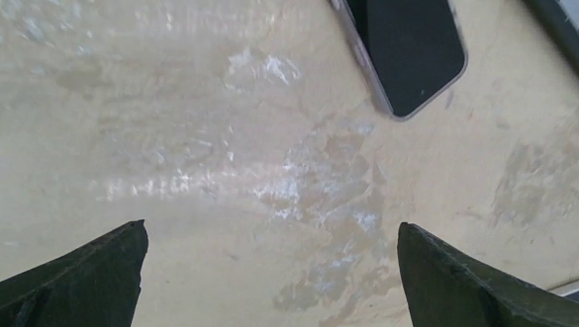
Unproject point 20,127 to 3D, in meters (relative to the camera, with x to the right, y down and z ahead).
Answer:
(-0.126, -0.017, 0.198)

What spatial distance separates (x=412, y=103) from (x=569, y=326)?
0.231 metres

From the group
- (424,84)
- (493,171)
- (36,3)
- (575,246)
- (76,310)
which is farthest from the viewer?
(575,246)

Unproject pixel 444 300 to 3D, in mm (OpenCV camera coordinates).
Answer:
(38, 33, 102)

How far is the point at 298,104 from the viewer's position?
0.258 m

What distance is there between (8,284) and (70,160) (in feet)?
0.435

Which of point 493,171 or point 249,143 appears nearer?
point 249,143

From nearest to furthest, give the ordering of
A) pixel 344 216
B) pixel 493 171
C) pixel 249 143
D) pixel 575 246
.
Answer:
pixel 249 143
pixel 344 216
pixel 493 171
pixel 575 246

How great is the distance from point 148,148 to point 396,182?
0.178 m

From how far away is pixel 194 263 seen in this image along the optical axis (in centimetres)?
26.1

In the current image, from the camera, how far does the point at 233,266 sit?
274 millimetres

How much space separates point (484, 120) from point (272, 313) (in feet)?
0.725

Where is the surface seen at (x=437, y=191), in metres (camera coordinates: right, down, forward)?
(0.118, 0.022, 0.337)

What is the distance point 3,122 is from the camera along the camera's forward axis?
0.638 ft

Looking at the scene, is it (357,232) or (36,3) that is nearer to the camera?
(36,3)

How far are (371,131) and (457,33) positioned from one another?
8.7 cm

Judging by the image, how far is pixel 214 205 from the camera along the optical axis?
25.5 centimetres

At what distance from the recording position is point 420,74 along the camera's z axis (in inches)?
10.84

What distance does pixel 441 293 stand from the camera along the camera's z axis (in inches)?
4.09

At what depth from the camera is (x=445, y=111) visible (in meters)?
0.313

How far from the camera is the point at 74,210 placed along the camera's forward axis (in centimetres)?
22.1

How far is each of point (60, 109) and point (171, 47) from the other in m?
0.061

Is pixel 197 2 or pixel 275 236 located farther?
pixel 275 236
